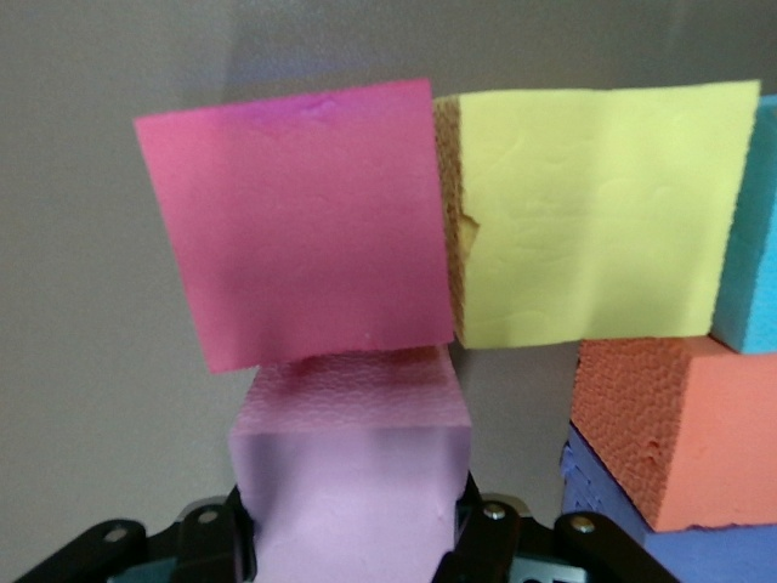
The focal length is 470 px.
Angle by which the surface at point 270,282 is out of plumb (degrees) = 89
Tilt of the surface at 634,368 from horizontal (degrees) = 89
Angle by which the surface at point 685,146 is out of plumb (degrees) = 88
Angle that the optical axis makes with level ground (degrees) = 70
